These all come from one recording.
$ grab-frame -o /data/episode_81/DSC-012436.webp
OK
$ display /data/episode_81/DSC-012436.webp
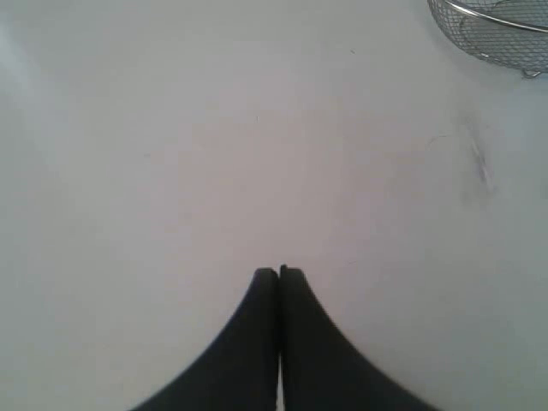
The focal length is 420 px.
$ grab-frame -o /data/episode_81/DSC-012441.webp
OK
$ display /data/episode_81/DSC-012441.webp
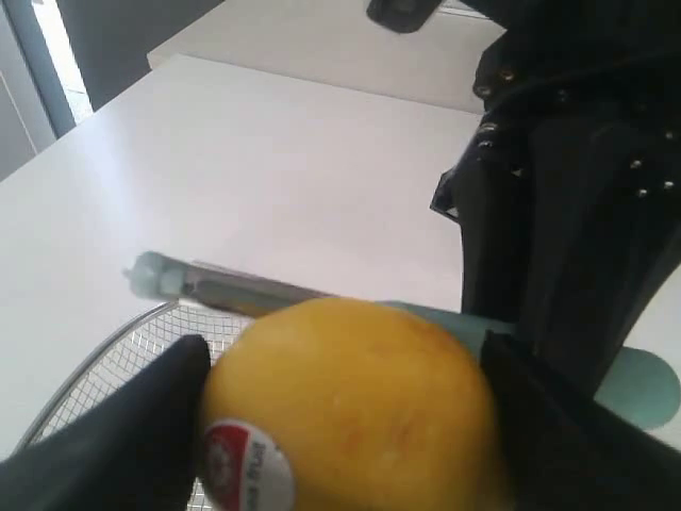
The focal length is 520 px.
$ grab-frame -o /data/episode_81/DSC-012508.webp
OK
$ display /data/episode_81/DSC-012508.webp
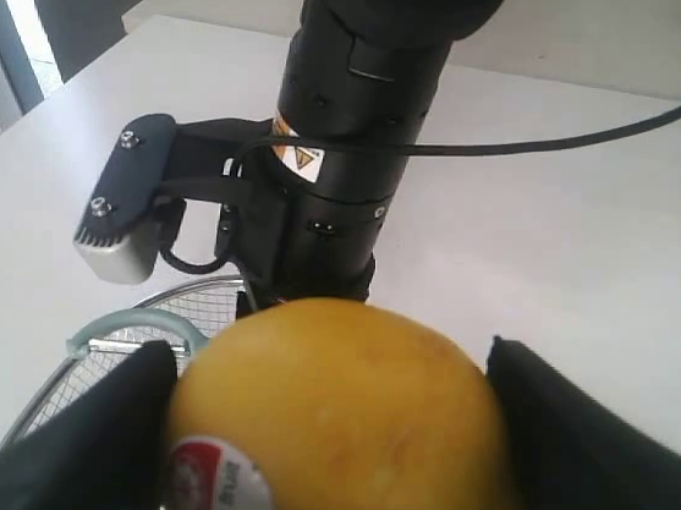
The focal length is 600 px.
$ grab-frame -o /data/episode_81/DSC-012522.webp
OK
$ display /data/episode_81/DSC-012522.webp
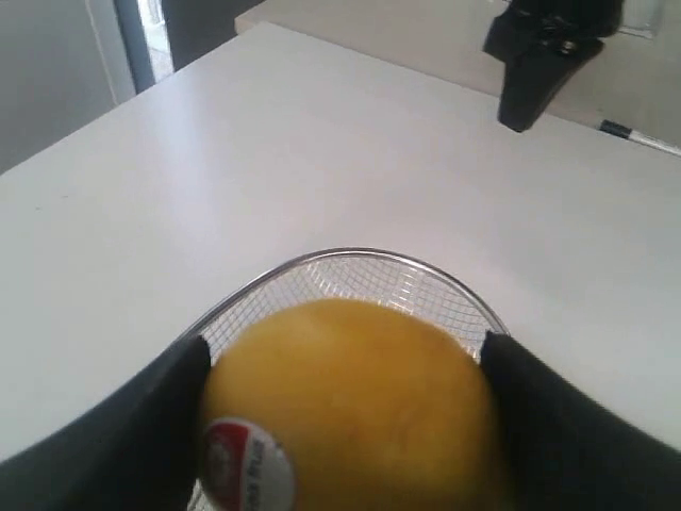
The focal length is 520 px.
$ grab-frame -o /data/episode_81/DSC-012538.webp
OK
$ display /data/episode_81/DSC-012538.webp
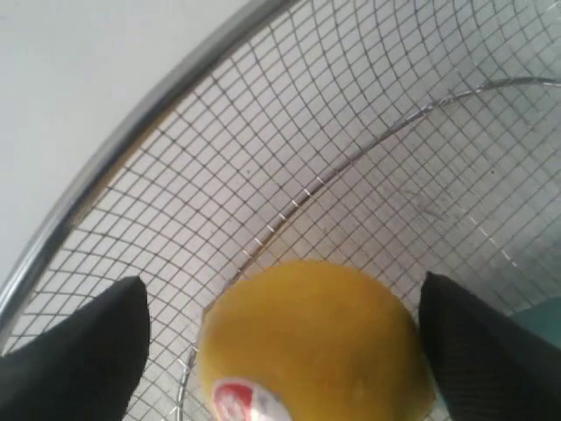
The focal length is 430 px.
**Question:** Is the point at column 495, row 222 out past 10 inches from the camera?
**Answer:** No.

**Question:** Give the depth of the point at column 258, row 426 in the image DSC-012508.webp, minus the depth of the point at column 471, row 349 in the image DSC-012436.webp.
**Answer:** -4.9 inches.

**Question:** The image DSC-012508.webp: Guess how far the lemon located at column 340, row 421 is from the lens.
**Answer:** About 3.2 inches.

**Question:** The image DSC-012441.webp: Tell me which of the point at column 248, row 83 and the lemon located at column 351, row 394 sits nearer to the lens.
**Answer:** The lemon located at column 351, row 394.

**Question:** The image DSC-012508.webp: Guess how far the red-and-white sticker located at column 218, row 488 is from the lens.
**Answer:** About 2.8 inches.

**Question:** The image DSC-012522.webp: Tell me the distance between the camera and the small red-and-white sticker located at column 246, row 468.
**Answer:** About 2.7 inches.

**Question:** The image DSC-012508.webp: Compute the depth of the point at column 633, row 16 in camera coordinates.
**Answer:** About 28.1 inches.

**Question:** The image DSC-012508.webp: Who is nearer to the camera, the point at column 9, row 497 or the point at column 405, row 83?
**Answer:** The point at column 9, row 497.

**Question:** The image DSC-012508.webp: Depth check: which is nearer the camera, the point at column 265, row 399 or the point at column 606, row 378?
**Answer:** The point at column 265, row 399.

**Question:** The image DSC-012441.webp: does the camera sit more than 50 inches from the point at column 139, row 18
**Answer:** No.

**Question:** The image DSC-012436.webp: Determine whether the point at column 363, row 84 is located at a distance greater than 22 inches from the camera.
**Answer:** No.

